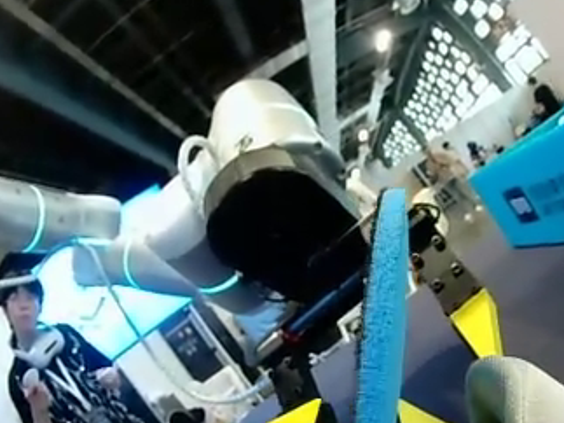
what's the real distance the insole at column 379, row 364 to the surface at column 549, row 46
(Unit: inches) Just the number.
261.9
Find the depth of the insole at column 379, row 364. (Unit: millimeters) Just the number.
71
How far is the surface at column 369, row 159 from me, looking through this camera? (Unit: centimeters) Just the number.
818.2
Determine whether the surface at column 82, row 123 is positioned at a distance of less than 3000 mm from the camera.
No
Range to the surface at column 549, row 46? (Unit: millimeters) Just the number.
4415
